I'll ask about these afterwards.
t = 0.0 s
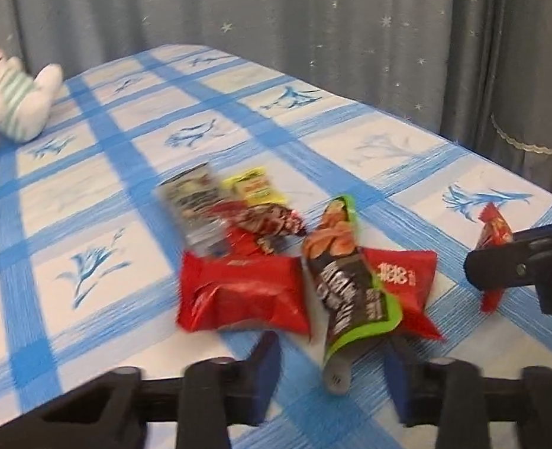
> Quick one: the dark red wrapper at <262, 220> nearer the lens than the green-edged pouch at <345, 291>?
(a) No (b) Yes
(a) No
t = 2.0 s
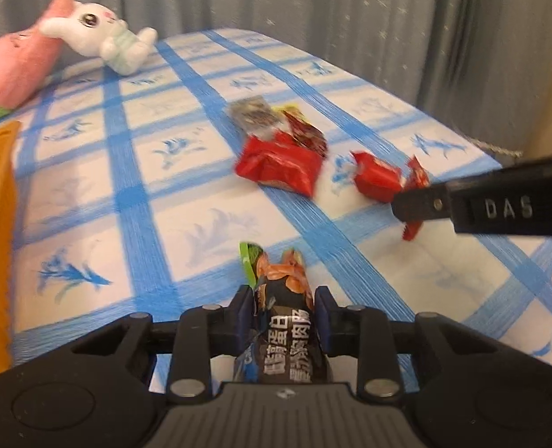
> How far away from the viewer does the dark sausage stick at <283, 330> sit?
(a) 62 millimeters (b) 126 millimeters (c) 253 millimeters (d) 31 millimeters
(b) 126 millimeters
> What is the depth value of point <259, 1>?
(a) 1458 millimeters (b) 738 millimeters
(b) 738 millimeters
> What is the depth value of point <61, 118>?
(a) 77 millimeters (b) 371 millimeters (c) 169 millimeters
(b) 371 millimeters
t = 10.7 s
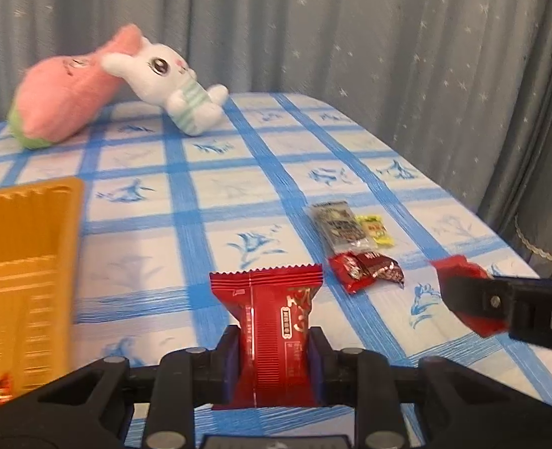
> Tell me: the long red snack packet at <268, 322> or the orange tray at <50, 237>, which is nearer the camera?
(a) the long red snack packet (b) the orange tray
(a) the long red snack packet
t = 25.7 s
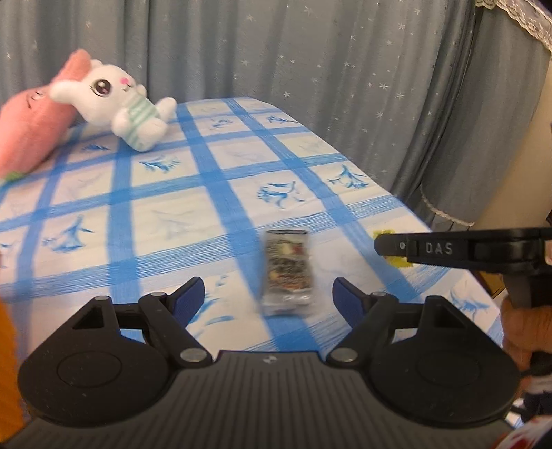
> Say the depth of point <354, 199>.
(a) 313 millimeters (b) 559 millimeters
(a) 313 millimeters
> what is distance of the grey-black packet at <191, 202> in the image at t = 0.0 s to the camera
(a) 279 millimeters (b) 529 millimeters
(a) 279 millimeters
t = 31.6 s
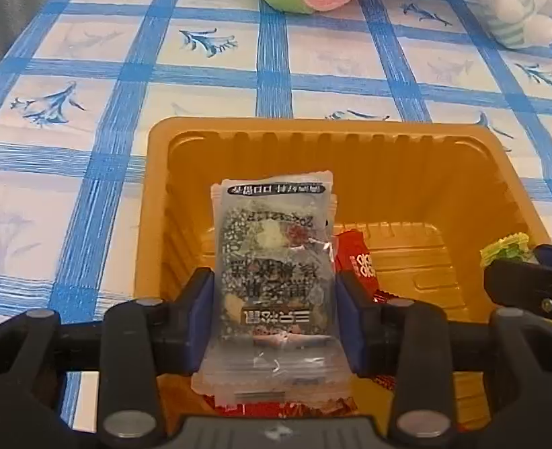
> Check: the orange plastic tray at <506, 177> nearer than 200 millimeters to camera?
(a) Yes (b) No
(b) No
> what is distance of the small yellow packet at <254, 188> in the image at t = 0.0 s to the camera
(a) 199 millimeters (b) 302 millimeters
(b) 302 millimeters
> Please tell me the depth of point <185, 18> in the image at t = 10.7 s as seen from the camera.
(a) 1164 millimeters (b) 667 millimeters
(b) 667 millimeters
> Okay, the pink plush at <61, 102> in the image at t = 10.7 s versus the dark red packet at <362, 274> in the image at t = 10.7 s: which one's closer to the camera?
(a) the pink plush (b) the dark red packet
(b) the dark red packet
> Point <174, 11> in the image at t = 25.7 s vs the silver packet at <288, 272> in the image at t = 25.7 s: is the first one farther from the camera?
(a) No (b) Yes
(b) Yes
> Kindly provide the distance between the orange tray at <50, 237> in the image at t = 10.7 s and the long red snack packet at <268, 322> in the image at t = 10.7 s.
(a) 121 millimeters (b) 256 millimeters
(b) 256 millimeters
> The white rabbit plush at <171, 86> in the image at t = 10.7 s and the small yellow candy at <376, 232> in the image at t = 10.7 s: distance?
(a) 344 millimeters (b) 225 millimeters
(a) 344 millimeters
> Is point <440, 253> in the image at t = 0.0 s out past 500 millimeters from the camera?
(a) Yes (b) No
(b) No
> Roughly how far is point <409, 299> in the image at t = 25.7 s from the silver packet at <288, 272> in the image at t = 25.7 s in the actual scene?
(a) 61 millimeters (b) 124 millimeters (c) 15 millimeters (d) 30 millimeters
(b) 124 millimeters
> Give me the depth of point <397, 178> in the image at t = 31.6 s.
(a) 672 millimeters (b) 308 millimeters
(b) 308 millimeters
